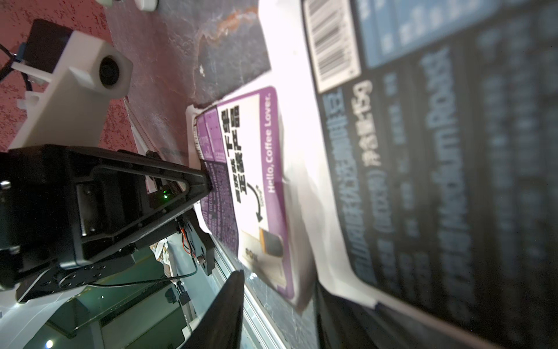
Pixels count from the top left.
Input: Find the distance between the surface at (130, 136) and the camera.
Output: Somewhere near 49.5 cm.
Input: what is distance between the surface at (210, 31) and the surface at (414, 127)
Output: Just about 10.7 cm.
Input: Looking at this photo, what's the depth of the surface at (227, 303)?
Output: Approximately 7.2 cm.
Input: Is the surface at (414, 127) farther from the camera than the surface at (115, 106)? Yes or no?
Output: No
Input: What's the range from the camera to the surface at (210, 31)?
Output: Roughly 10.4 cm.
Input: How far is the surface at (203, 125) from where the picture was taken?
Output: 13.3 cm or so.
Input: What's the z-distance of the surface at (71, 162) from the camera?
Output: It's 11.3 cm away.
